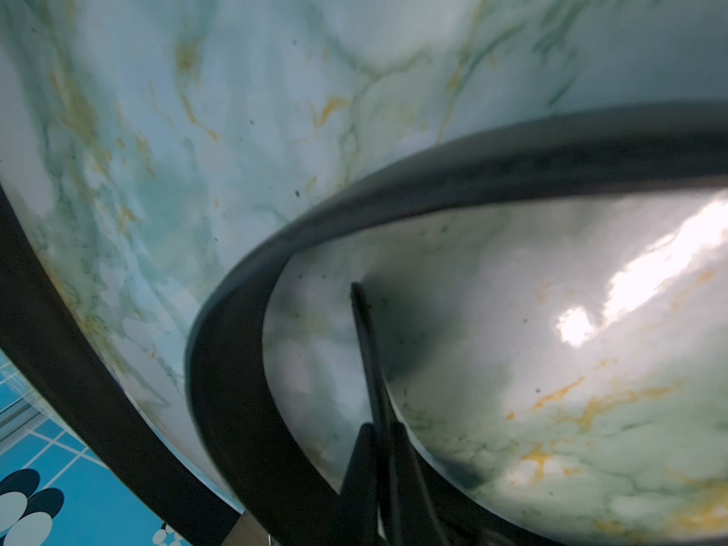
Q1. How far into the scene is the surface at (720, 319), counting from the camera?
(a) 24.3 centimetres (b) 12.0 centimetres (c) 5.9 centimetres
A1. (c) 5.9 centimetres

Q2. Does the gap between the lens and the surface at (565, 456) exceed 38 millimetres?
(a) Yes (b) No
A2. (a) Yes

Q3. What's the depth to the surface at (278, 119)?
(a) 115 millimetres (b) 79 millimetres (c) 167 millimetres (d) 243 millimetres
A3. (b) 79 millimetres

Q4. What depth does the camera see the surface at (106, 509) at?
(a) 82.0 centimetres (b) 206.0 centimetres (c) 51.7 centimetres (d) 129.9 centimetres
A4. (c) 51.7 centimetres

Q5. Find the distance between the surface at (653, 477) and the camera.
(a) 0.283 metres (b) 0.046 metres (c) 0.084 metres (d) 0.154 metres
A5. (c) 0.084 metres

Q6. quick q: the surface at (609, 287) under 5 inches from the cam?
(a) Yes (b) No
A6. (a) Yes

